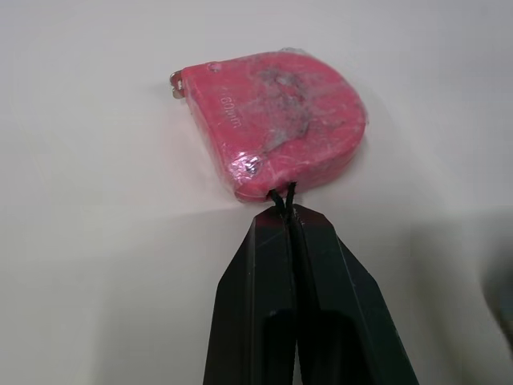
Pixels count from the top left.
**Question:** How wide must the gripper open to fit around the pink plastic tape measure?
**Answer:** Around 55 mm across.

**Question:** How much distance separates the camera from the pink plastic tape measure?
**Answer:** It's roughly 100 mm from the lens.

